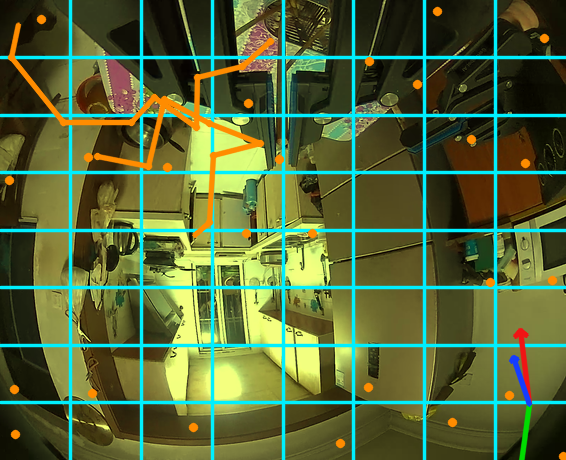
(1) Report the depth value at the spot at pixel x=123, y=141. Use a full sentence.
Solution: The camera's distance to the spot at pixel x=123, y=141 comes out to 117.4 centimetres.
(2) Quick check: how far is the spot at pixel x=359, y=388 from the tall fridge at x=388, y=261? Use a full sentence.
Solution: A string stretched from the spot at pixel x=359, y=388 to the tall fridge at x=388, y=261 would measure 63.6 centimetres.
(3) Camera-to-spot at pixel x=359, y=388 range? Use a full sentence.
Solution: The camera's distance to the spot at pixel x=359, y=388 comes out to 74.8 centimetres.
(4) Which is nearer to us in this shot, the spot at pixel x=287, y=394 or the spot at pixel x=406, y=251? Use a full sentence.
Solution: In the depth comparison of the spot at pixel x=287, y=394 and the spot at pixel x=406, y=251, the closer one is the spot at pixel x=406, y=251.
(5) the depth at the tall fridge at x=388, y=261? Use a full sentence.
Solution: The depth at the tall fridge at x=388, y=261 is 74.6 centimetres.
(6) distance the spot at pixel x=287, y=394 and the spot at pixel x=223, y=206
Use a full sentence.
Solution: A string stretched from the spot at pixel x=287, y=394 to the spot at pixel x=223, y=206 would measure 238.4 centimetres.
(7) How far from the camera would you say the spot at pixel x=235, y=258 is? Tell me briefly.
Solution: The depth of the spot at pixel x=235, y=258 is 308.8 centimetres.
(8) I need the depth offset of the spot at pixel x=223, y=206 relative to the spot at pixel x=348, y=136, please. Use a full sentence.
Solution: Relative to the spot at pixel x=348, y=136, the spot at pixel x=223, y=206 is further back by 215.5 centimetres.
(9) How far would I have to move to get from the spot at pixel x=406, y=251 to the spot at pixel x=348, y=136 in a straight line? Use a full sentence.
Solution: The 3D distance between the spot at pixel x=406, y=251 and the spot at pixel x=348, y=136 comes to 45.0 centimetres.
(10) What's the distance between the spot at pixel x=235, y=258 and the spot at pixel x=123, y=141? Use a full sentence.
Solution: The actual distance between the spot at pixel x=235, y=258 and the spot at pixel x=123, y=141 is close to 226.2 centimetres.
